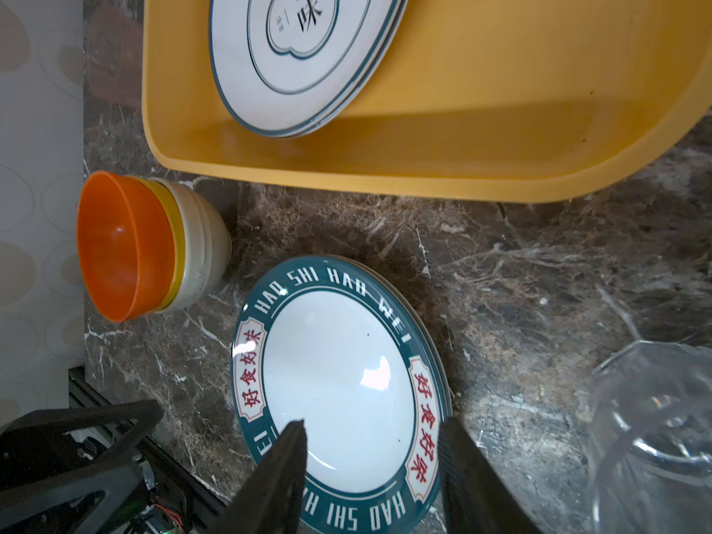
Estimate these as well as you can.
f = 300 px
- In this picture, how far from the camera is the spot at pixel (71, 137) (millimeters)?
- roughly 557 mm
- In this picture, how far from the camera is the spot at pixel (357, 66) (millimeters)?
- roughly 186 mm
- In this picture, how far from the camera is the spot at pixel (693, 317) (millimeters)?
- roughly 134 mm
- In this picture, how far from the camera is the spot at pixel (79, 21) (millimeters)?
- roughly 541 mm
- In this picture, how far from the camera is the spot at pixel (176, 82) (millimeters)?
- roughly 269 mm
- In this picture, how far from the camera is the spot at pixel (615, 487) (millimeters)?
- roughly 154 mm
